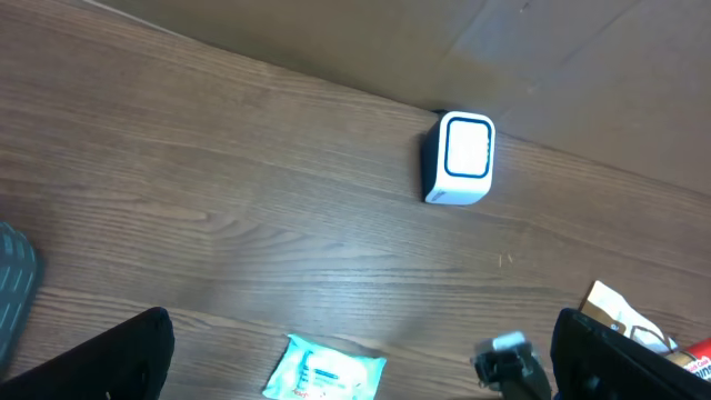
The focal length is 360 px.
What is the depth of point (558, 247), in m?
0.61
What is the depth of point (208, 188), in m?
0.49
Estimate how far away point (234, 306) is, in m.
0.45
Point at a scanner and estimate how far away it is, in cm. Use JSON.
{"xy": [458, 159], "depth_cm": 51.7}
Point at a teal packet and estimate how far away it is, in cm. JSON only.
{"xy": [323, 370], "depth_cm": 45.4}
